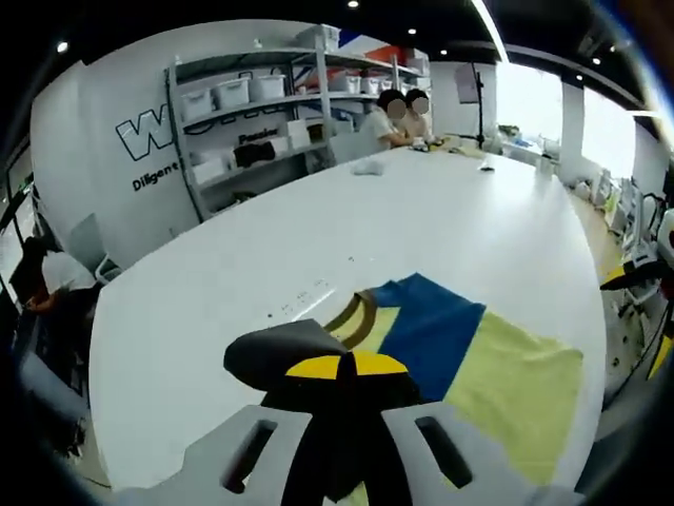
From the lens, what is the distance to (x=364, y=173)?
3.049 feet

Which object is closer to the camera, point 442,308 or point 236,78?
point 442,308

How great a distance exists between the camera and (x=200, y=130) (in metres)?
1.705

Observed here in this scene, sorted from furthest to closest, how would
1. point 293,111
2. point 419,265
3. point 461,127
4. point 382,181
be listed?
point 461,127 > point 293,111 > point 382,181 > point 419,265

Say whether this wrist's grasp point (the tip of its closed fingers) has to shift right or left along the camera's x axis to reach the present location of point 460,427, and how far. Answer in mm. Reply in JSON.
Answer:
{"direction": "right", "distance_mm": 38}

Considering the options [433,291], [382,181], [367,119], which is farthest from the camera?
[367,119]

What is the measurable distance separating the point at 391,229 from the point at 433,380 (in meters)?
0.376

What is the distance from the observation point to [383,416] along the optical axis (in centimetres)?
5.3

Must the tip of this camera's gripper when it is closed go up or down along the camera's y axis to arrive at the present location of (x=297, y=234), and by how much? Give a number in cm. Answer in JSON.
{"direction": "up", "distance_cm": 9.8}

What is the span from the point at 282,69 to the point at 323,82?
79.0 centimetres

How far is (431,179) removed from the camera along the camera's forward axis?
2.704 ft

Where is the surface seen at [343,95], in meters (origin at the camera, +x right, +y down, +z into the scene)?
(0.021, -1.819, 2.120)

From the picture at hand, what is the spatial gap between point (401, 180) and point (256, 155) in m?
1.467

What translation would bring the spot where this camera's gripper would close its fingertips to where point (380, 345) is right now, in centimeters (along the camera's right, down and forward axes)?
(5.6, 7.7, 16.4)

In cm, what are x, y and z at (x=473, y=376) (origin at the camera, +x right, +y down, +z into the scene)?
(17.3, 16.2, 22.4)

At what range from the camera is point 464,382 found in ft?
0.724

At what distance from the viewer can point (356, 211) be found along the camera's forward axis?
63.7cm

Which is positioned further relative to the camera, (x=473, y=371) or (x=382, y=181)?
(x=382, y=181)

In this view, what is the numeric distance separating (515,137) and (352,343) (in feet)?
13.093

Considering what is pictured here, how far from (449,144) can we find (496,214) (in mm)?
1115

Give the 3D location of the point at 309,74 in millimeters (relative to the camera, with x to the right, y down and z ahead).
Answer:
(-431, -2340, 2217)

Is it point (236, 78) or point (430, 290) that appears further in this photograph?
point (236, 78)

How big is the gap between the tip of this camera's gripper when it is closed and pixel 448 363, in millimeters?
213

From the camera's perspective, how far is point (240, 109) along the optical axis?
1.433 meters

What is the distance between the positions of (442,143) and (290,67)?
2.111m

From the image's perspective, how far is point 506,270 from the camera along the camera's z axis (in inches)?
14.72

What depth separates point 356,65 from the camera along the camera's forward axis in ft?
7.933
